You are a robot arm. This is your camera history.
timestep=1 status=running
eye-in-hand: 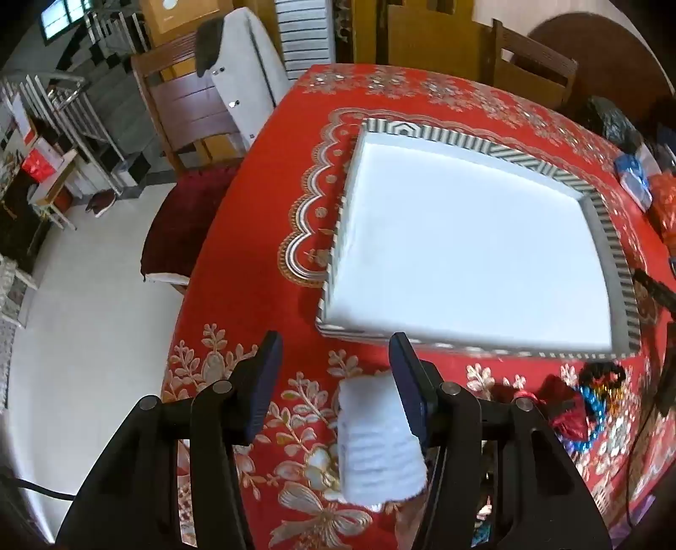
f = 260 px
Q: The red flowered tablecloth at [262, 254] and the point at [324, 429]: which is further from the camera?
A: The red flowered tablecloth at [262, 254]
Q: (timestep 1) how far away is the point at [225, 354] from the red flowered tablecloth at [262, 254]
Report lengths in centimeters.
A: 8.9 centimeters
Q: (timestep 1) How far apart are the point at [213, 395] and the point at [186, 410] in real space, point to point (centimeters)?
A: 1.3 centimeters
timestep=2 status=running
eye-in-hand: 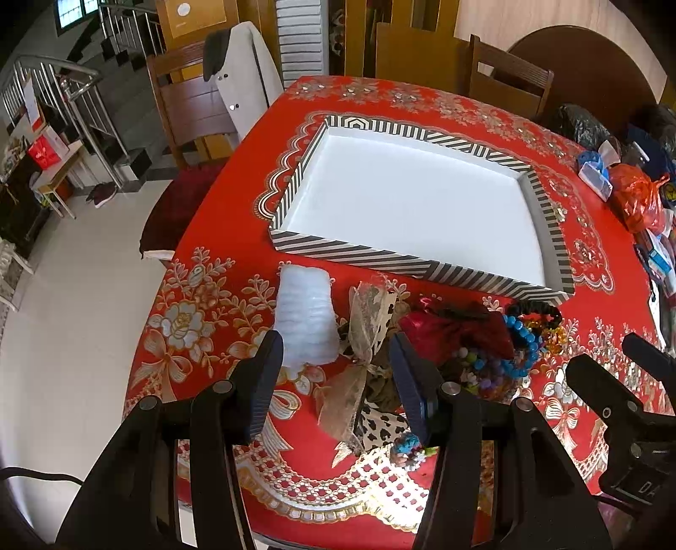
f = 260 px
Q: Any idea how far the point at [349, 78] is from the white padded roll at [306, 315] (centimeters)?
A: 61.4 centimeters
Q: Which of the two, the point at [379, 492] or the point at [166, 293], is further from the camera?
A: The point at [166, 293]
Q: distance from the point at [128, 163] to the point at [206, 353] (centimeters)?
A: 209.2 centimeters
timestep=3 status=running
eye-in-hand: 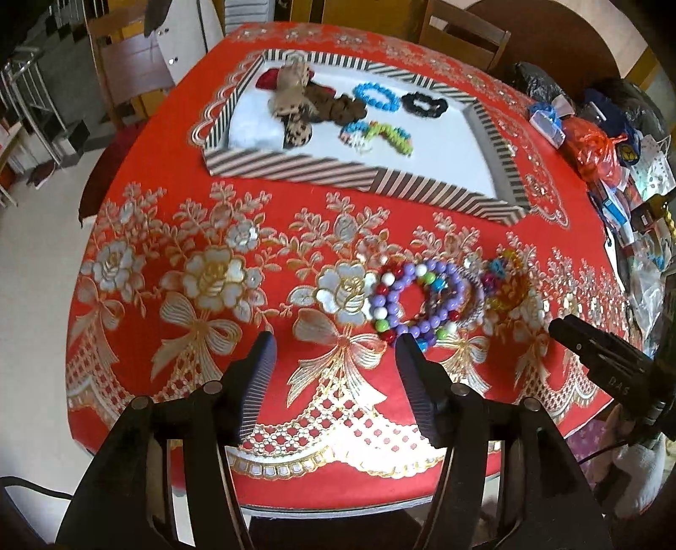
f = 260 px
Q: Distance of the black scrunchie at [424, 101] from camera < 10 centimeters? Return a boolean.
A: False
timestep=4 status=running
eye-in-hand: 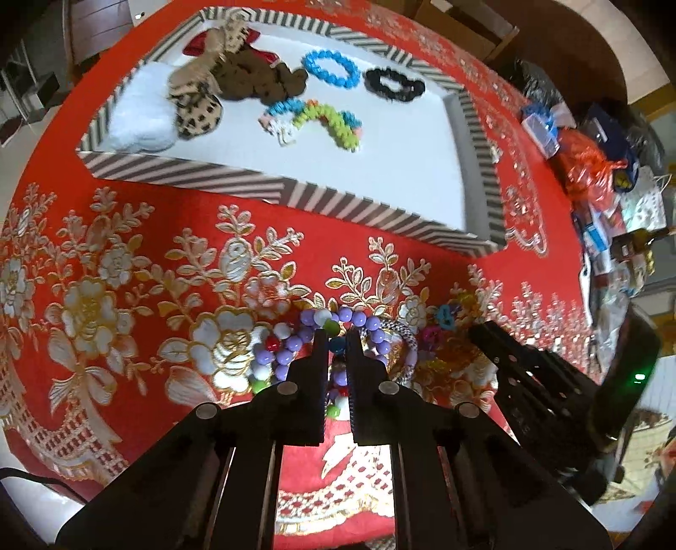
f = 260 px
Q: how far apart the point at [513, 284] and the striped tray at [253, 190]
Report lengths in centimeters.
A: 27.1 centimeters
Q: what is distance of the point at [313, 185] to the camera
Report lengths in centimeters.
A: 13.1 centimeters
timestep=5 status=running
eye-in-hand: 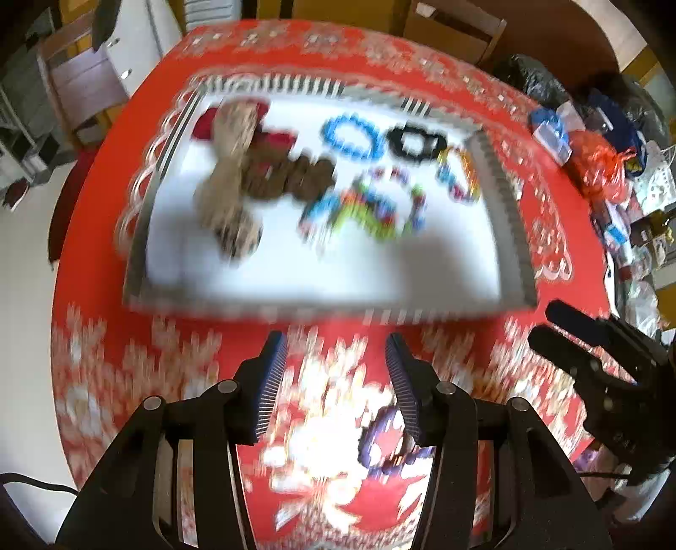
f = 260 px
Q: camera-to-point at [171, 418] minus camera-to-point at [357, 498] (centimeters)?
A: -8.5 centimeters
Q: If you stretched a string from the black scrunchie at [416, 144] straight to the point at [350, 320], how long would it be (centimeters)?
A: 20.4 centimeters
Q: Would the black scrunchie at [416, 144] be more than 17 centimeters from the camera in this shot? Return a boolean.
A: True
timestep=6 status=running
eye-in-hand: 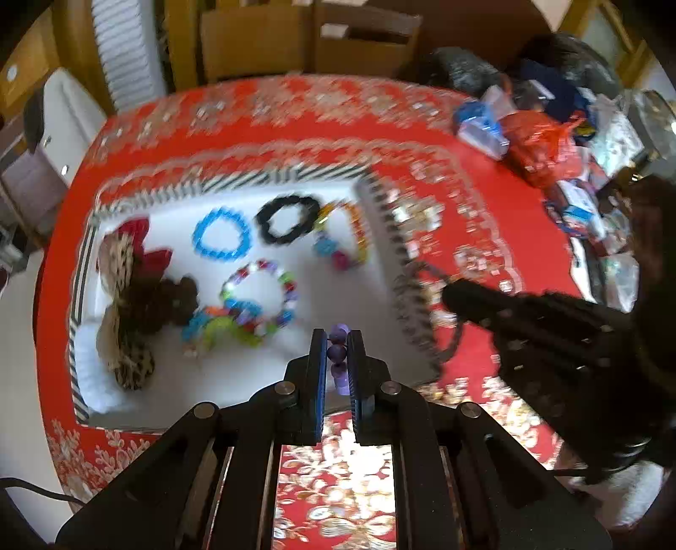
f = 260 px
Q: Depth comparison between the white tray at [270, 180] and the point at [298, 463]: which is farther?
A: The white tray at [270, 180]
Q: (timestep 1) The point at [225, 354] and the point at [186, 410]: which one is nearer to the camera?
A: The point at [186, 410]
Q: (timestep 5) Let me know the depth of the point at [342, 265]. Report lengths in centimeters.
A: 19.5 centimeters
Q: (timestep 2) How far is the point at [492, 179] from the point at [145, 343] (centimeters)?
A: 49.1 centimeters
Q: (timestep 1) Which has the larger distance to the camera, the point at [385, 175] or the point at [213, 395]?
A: The point at [385, 175]
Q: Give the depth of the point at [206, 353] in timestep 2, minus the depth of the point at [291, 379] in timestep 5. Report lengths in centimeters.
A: 4.0 centimeters
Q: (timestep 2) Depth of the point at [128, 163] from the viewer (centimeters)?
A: 137.6 centimeters
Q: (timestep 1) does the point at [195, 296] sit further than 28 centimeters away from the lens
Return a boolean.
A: False
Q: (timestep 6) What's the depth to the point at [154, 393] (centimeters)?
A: 17.1 centimeters
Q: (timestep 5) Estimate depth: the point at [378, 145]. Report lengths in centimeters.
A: 23.4 centimeters
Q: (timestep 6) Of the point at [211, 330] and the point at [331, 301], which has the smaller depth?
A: The point at [211, 330]
